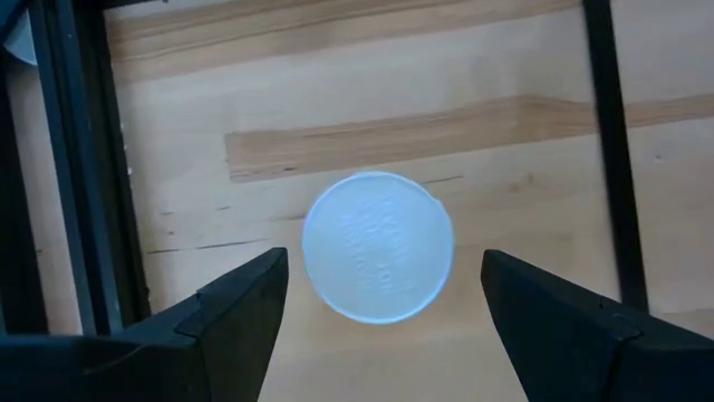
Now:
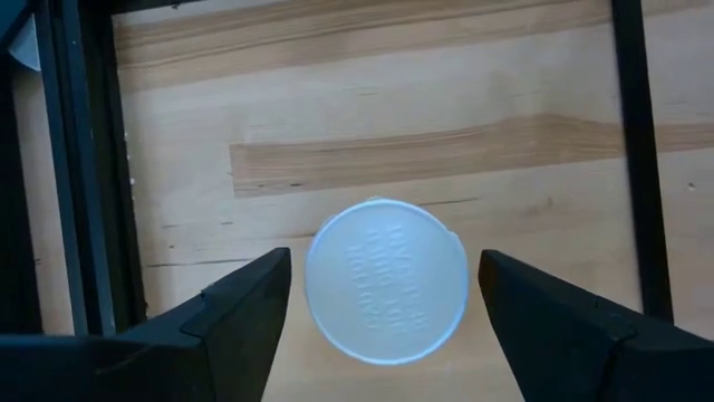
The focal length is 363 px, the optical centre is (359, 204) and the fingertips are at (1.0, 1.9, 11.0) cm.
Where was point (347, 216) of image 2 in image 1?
[338, 188]
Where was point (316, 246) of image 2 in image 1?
[311, 217]
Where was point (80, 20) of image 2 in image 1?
[74, 14]
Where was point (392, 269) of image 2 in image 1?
[382, 235]
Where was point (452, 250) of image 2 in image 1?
[437, 217]
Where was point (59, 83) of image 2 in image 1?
[56, 76]
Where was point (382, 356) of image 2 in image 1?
[375, 315]
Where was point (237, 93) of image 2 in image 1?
[229, 83]
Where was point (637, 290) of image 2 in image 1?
[613, 263]
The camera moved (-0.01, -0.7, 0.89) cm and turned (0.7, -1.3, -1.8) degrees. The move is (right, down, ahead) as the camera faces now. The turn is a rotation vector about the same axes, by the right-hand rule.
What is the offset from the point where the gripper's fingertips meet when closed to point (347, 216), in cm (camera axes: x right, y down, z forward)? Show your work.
Match in image 1: (338, 188)
Lens distortion: small
Without the rotation = (338, 188) rotated by (-0.7, 1.3, 1.8) degrees = (347, 192)
Parallax in y = 192 - 216 = -24 px
Pixels from centre = 192 - 204 = -12 px
Depth = (focal length · move down - pixels from centre · move ahead) / parallax = (363 · (-0.7) - (-12) · 0.89) / (-24) = (-254.1 - (-10.68)) / (-24) = -243.42 / (-24) = 10.1 cm
Right of the camera = (x - centre x) · depth / focal length = (347 - 359) · 10.1 / 363 = -0.3 cm
Down from the camera = (y - centre y) · depth / focal length = (216 - 204) · 10.1 / 363 = 0.3 cm
Offset = (right, down, depth) - fingertips = (-0.3, 0.3, 10.1) - (1.0, 1.9, 11.0) = (-1.3, -1.6, -0.9) cm
Is that point where the fingertips would close? maybe
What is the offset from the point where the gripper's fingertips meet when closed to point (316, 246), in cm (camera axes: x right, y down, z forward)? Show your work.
Match in image 1: (311, 217)
Lens distortion: small
Without the rotation = (311, 217) rotated by (-0.7, 1.3, 1.8) degrees = (319, 220)
Parallax in y = 220 - 246 = -26 px
Pixels from centre = 220 - 204 = 16 px
Depth = (focal length · move down - pixels from centre · move ahead) / parallax = (363 · (-0.7) - 16 · 0.89) / (-26) = (-254.1 - 14.24) / (-26) = -268.34 / (-26) = 10.3 cm
Right of the camera = (x - centre x) · depth / focal length = (316 - 359) · 10.3 / 363 = -1.2 cm
Down from the camera = (y - centre y) · depth / focal length = (246 - 204) · 10.3 / 363 = 1.2 cm
Offset = (right, down, depth) - fingertips = (-1.2, 1.2, 10.3) - (1.0, 1.9, 11.0) = (-2.2, -0.7, -0.7) cm
Is that point where the fingertips would close? maybe
